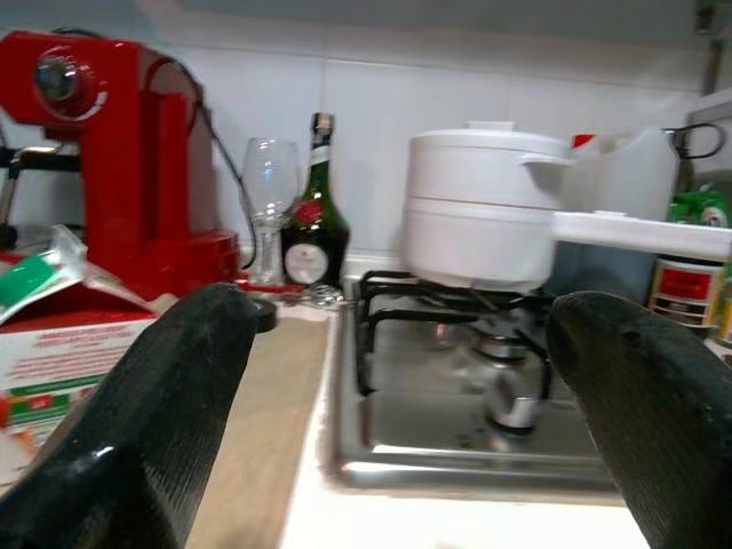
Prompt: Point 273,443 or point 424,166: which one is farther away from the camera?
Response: point 424,166

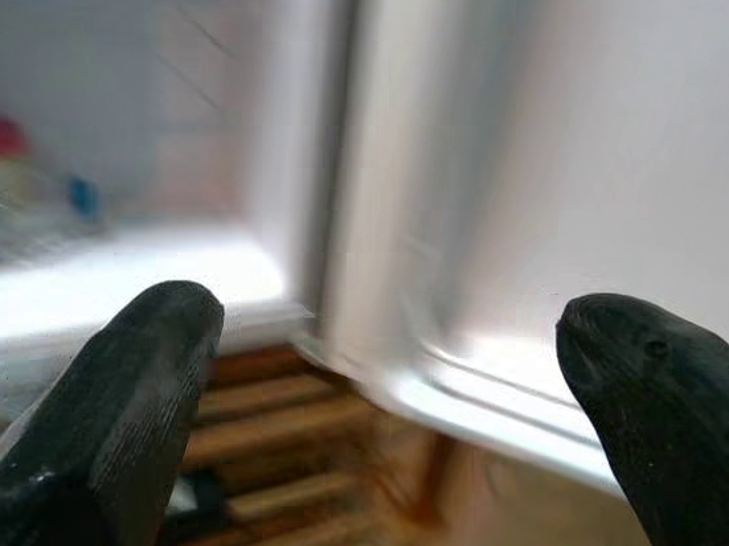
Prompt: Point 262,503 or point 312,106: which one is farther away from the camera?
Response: point 262,503

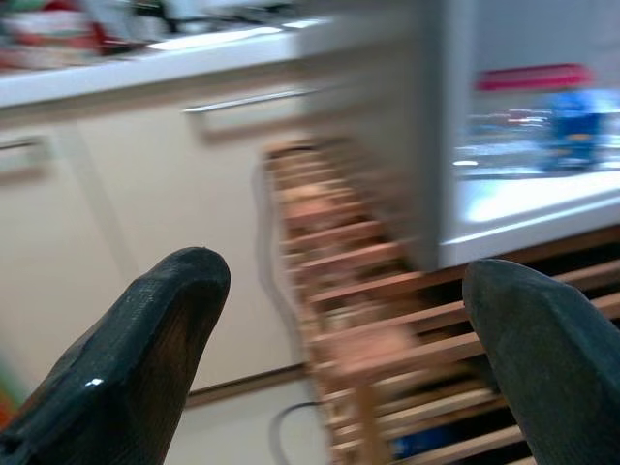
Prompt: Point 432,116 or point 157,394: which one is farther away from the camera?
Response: point 432,116

